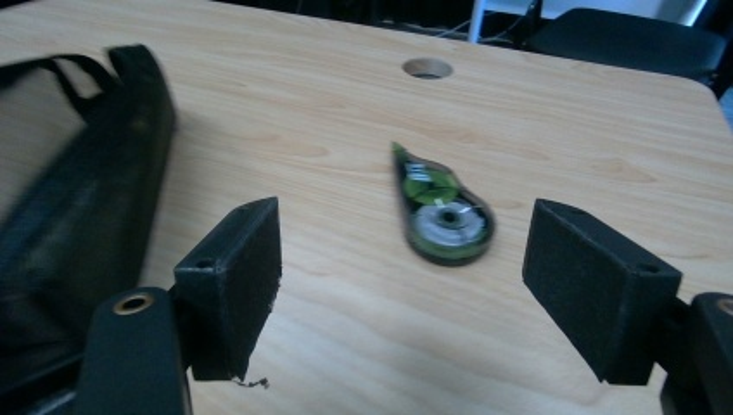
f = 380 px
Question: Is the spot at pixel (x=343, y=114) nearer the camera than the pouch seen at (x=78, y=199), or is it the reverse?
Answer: The pouch seen at (x=78, y=199).

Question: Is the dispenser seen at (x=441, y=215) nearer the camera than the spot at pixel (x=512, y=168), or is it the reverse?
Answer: The dispenser seen at (x=441, y=215).

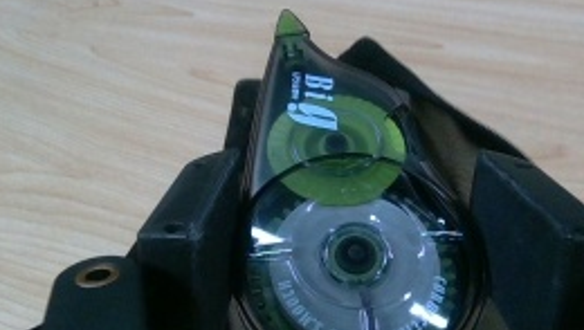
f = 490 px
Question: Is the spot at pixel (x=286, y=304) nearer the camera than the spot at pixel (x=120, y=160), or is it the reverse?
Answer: The spot at pixel (x=286, y=304).

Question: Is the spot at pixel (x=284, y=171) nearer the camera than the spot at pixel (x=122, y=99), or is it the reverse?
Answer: The spot at pixel (x=284, y=171).

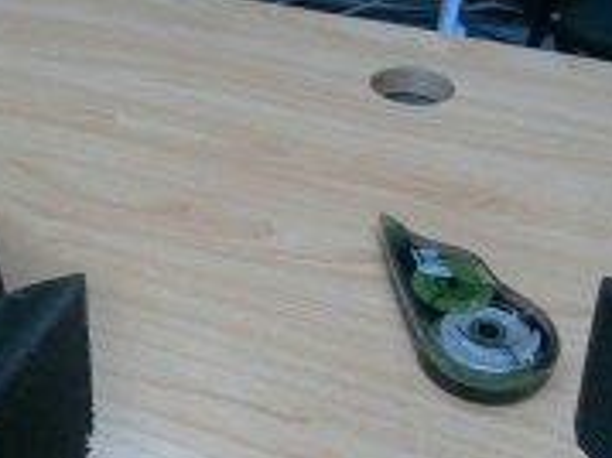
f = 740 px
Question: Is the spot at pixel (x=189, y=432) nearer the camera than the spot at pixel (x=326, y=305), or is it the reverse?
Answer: The spot at pixel (x=189, y=432).

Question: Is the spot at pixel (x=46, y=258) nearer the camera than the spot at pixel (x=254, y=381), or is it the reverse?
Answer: The spot at pixel (x=254, y=381).

